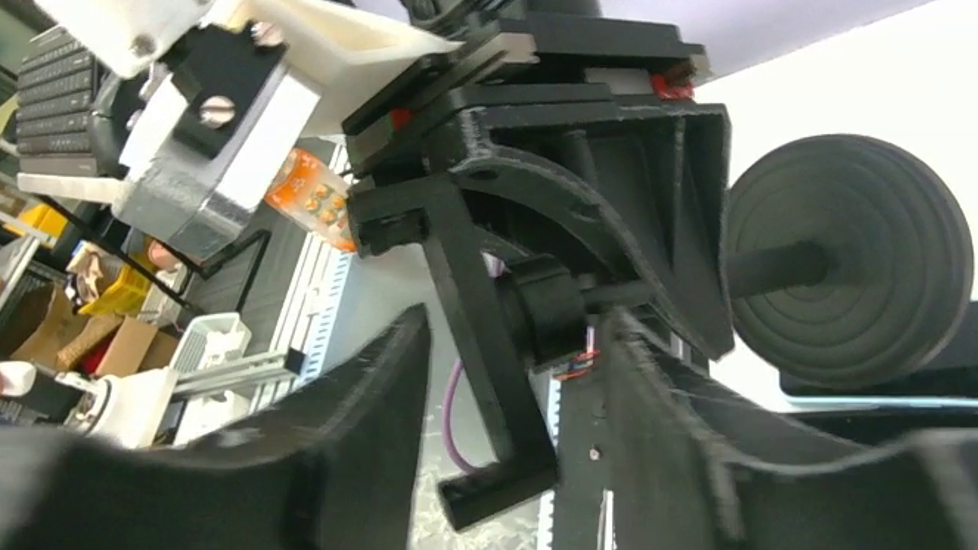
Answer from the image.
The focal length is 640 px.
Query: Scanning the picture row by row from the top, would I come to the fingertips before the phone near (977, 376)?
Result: Yes
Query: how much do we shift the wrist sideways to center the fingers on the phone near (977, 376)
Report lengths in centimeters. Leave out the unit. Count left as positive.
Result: -29.1
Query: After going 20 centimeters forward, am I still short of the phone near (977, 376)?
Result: No
